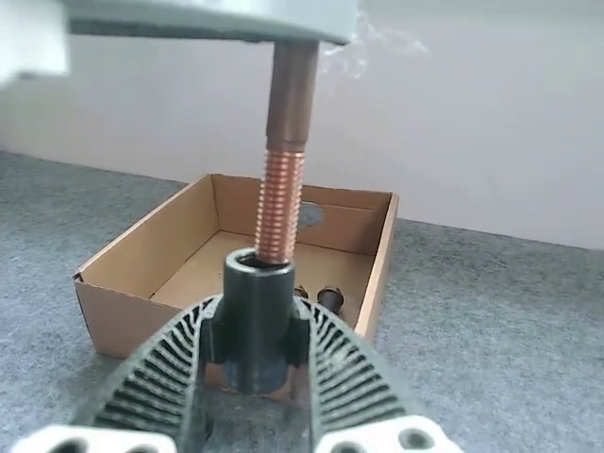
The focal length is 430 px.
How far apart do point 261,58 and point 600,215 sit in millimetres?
357

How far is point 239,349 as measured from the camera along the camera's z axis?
10.9 centimetres

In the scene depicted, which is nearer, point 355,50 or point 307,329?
point 307,329

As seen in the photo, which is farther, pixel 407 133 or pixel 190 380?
pixel 407 133

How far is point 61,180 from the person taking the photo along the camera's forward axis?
58.7 centimetres

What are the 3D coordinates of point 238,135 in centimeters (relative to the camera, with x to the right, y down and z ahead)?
(-6.7, -9.7, 49.8)

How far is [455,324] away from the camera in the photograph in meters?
0.323

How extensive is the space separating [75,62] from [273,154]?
1.764 feet

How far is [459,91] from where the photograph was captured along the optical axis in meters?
0.393

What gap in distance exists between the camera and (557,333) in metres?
0.311

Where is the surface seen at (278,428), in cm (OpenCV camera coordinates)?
(-1.0, 12.0, 24.7)

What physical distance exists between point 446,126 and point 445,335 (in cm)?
20.2

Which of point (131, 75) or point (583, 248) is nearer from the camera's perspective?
point (583, 248)

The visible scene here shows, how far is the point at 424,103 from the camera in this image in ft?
1.340

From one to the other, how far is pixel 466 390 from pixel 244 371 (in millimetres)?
210

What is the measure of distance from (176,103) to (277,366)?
1.484 feet

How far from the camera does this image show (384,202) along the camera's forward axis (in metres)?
0.381

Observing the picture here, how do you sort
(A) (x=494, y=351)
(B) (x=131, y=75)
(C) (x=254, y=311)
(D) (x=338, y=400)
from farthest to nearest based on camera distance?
(B) (x=131, y=75), (A) (x=494, y=351), (C) (x=254, y=311), (D) (x=338, y=400)

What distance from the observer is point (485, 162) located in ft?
1.357

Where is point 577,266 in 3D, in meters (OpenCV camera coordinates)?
(0.253, 0.043, 0.388)

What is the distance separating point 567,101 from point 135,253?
37.7 centimetres

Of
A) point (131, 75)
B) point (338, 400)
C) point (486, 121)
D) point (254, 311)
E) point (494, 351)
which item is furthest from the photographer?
point (131, 75)

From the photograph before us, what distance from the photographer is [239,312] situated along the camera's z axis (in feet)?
0.351
